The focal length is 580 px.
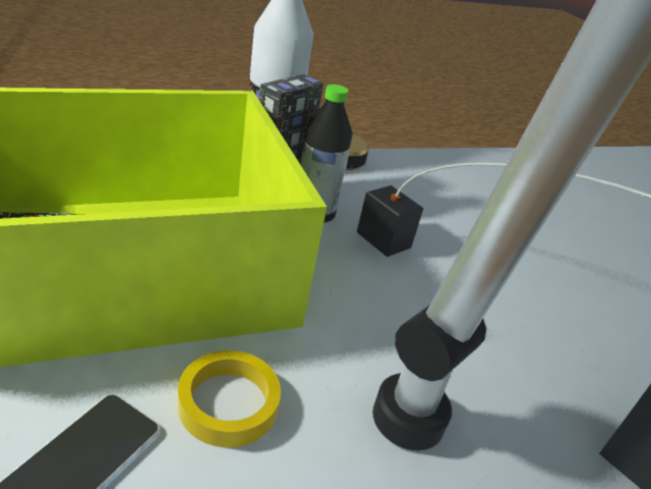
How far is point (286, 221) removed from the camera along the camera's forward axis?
580 millimetres

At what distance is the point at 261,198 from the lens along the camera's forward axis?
2.518ft

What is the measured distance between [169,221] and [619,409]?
0.537 metres

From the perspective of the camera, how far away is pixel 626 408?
0.668m

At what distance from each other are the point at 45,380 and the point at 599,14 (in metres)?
0.557

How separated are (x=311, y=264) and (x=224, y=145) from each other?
0.956ft

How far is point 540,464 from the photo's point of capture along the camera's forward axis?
0.584 m

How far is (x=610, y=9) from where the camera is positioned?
0.332 m

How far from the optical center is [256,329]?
0.659m

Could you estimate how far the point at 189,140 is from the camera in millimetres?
805

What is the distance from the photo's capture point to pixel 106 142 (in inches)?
30.06

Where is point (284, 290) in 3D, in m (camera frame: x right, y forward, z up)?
(-0.046, 0.638, -0.051)

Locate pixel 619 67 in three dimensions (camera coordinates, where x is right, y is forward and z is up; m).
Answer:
(0.171, 0.342, 0.102)

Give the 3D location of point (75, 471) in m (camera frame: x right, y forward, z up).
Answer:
(-0.213, 0.483, -0.193)

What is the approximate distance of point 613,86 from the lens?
34.9 centimetres

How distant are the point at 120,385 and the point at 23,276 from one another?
14.4 cm

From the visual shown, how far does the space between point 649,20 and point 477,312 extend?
241mm

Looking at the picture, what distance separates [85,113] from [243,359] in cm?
38.9
